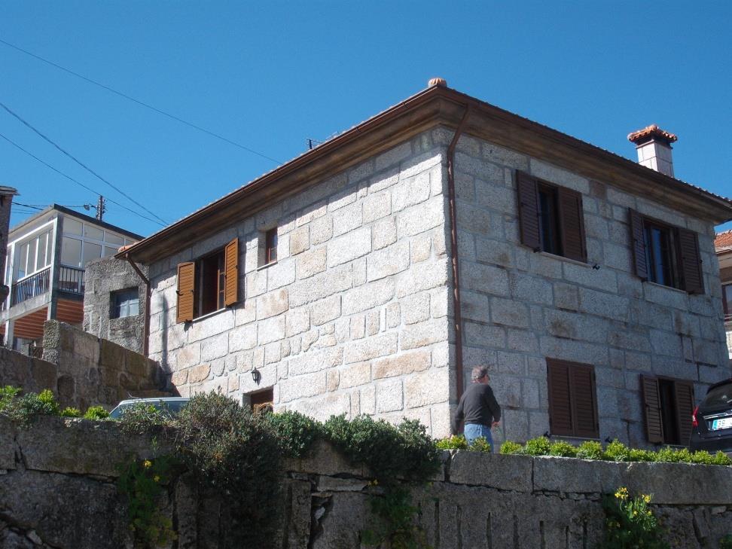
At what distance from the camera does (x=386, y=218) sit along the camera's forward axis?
40.5ft

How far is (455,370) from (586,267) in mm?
3046

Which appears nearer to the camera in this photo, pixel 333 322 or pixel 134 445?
pixel 134 445

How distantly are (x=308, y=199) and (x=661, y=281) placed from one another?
5599mm

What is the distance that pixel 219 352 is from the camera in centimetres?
1475

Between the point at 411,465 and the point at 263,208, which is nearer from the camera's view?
the point at 411,465

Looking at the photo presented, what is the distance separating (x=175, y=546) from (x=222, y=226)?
10232mm

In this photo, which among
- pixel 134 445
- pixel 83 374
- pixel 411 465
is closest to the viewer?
pixel 134 445

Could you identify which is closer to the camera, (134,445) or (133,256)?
(134,445)

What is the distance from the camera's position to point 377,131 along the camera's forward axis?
1232cm

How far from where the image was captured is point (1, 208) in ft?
56.3

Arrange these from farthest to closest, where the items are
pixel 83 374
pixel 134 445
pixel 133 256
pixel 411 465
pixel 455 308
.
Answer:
pixel 133 256 → pixel 83 374 → pixel 455 308 → pixel 411 465 → pixel 134 445

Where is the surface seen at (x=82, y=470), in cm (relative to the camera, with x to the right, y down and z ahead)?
(-159, 110, 521)

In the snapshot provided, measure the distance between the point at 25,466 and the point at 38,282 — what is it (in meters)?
28.2

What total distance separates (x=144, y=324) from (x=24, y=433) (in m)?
11.9

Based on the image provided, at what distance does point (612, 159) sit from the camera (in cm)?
1340

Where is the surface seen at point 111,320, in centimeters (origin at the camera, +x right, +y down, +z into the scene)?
(-518, 94, 1897)

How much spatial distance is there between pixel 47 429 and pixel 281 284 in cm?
874

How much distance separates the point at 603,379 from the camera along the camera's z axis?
12.7 meters

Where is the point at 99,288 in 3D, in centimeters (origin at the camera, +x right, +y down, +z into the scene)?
(-579, 31, 2025)

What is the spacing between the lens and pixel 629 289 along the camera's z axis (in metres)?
13.5

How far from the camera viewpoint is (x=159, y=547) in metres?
5.34

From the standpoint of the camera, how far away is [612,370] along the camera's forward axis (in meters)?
12.8
